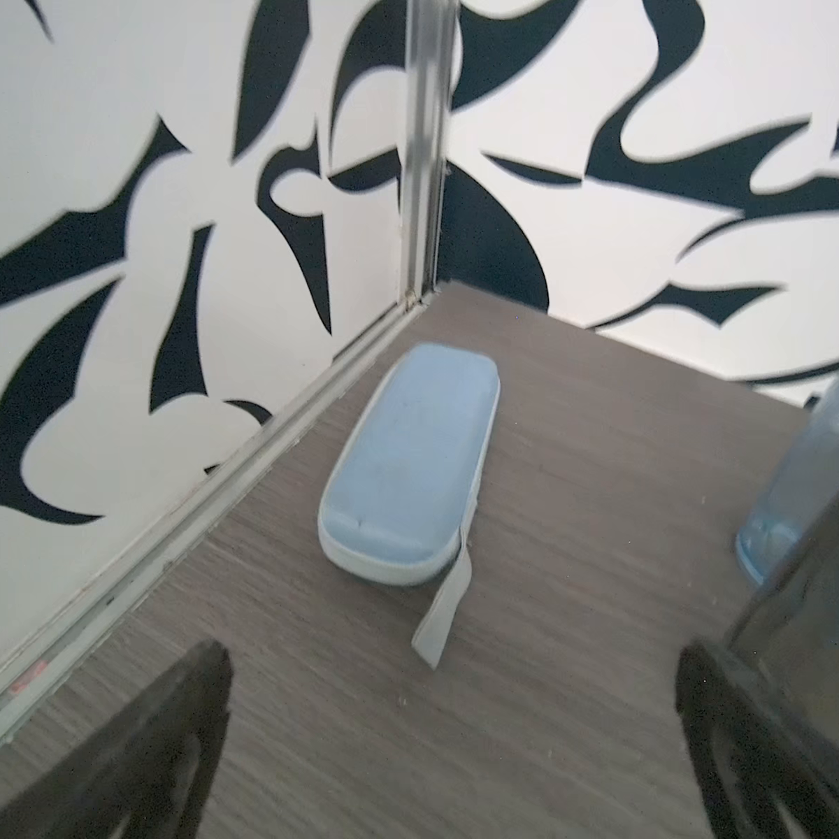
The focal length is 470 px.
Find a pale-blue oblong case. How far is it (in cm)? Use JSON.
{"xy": [410, 466], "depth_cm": 27.3}
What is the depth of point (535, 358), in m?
0.428
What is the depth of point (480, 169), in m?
0.477
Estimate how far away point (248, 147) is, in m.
0.296
